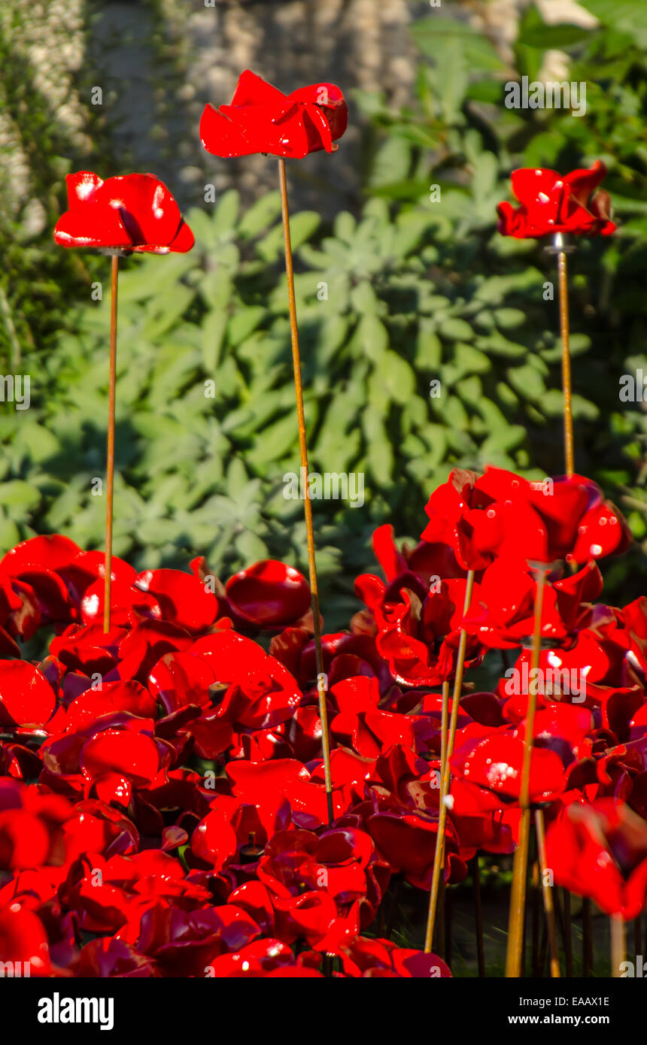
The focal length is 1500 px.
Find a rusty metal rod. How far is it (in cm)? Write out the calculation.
Pixel: (309, 509)
Edges: (284, 164), (330, 822)
Size in pixels = sqrt((330 - 284)^2 + (822 - 164)^2) = 660 px
Actual size: about 51.8 cm
Depth = focal length * actual size / size in pixels = 1500 * 51.8 / 660 = 117.7 cm
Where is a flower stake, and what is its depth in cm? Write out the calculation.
Pixel: (284, 138)
Edges: (262, 80), (330, 822)
Size in pixels = sqrt((330 - 262)^2 + (822 - 80)^2) = 745 px
Actual size: about 59.2 cm
Depth = focal length * actual size / size in pixels = 1500 * 59.2 / 745 = 119.2 cm
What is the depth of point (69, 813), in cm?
109.0
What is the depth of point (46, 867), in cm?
108.1
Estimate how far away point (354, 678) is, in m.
1.27
